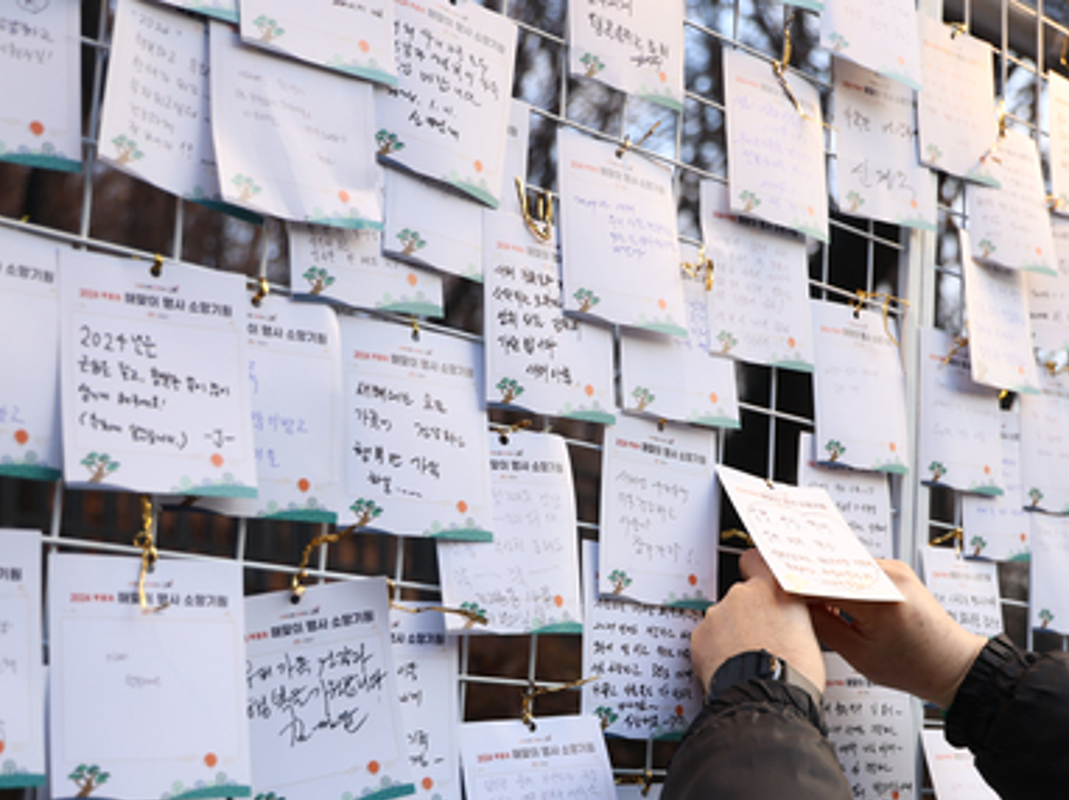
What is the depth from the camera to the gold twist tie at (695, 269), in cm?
113.7
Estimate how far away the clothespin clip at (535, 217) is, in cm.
102.8
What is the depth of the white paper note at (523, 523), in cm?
99.7
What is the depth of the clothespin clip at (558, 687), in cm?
100.2
